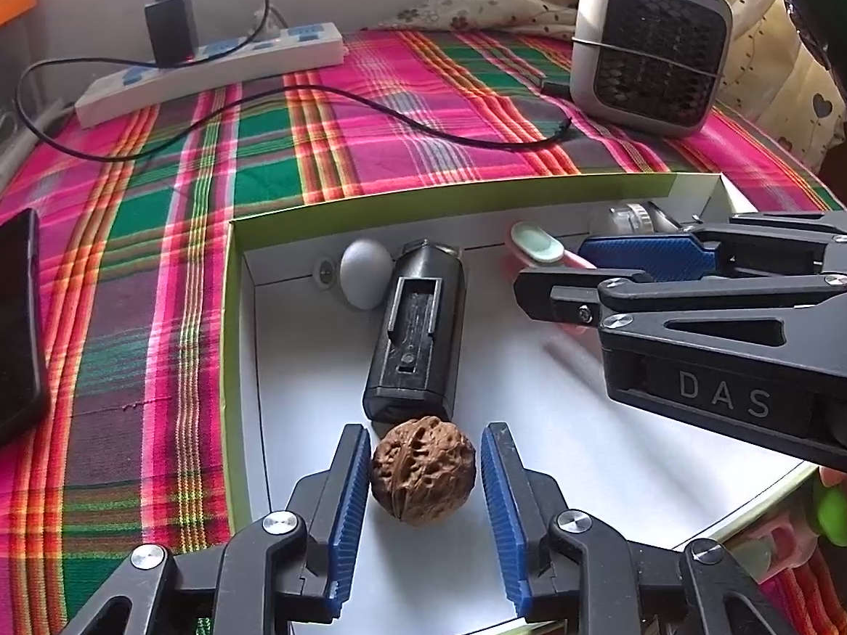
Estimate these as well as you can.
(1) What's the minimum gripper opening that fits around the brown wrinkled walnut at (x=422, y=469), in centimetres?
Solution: 2.8cm
